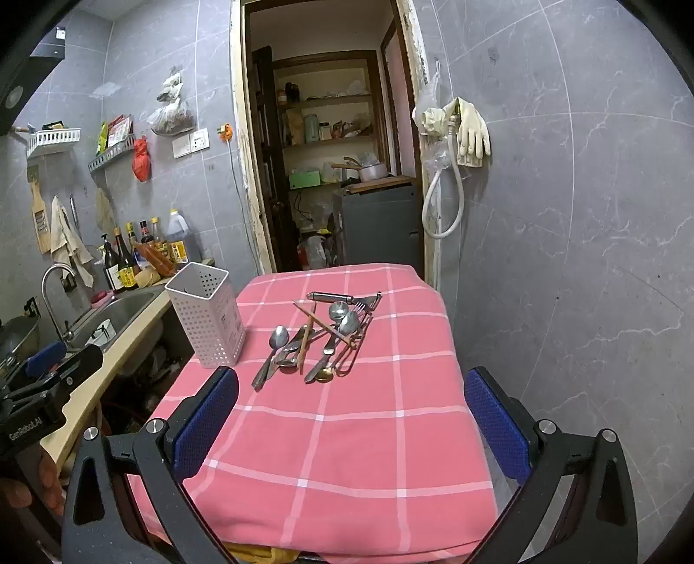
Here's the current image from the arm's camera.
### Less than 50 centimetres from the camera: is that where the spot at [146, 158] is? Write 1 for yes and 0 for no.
0

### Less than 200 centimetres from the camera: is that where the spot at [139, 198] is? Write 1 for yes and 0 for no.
1

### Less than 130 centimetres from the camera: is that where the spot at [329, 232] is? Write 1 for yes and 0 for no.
0

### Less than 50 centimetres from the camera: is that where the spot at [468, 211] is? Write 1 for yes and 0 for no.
0

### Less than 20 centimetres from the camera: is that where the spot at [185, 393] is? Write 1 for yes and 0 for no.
0

